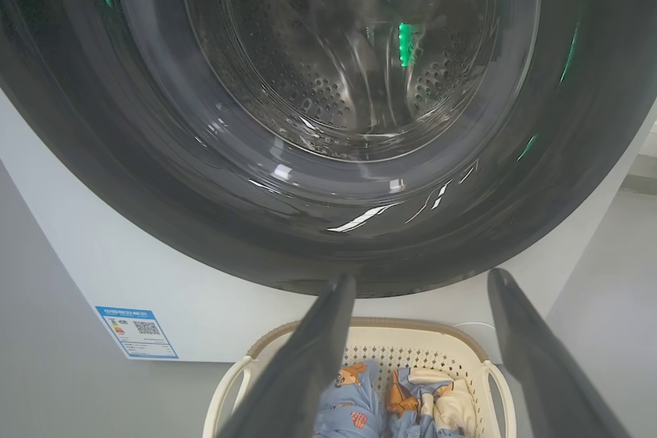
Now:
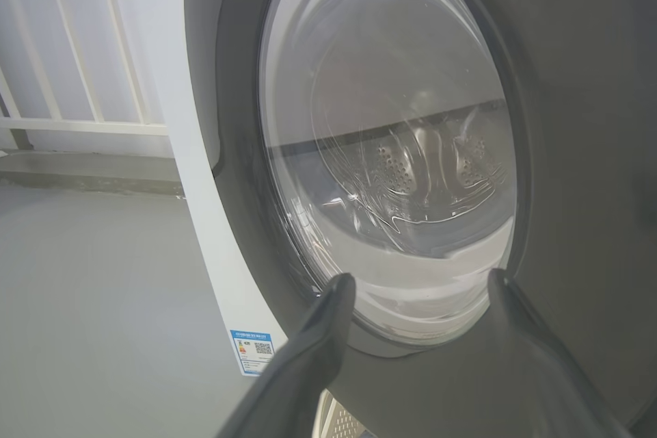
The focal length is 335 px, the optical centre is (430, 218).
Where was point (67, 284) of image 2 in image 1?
out of view
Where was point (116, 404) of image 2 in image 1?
out of view
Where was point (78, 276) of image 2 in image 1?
out of view
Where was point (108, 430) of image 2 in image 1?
out of view
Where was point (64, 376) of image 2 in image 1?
out of view
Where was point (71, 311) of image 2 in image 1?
out of view
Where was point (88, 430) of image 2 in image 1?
out of view
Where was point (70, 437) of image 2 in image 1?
out of view
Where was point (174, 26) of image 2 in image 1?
out of view
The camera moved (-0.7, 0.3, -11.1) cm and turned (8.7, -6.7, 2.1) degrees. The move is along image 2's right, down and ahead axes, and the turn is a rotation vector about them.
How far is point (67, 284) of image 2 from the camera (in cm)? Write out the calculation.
Same point in image 1: out of view, so can't triangulate
Depth ≈ 72.0 cm
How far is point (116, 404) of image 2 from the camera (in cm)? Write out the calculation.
Same point in image 1: out of view, so can't triangulate
Depth ≈ 50.1 cm
